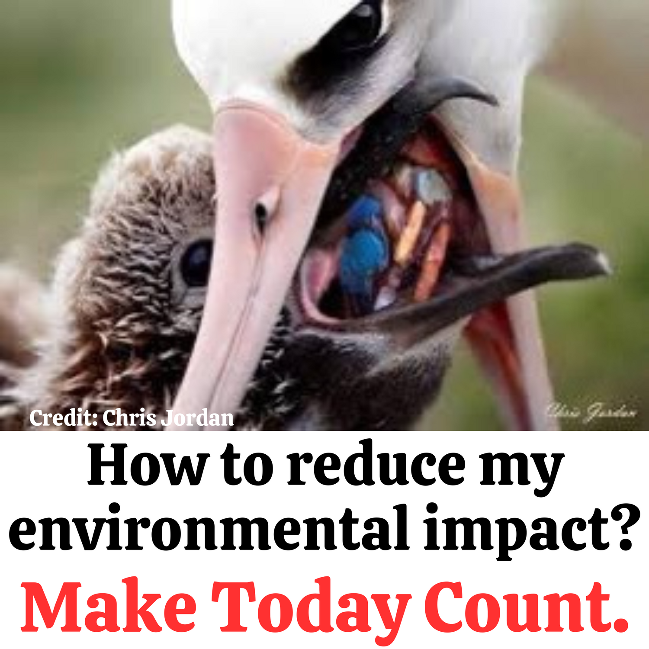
[INFO] breadth of the blue plastic fragment at (363,252): 0.5 in.
[INFO] the blue plastic fragment at (363,252) length: 1.2 in.
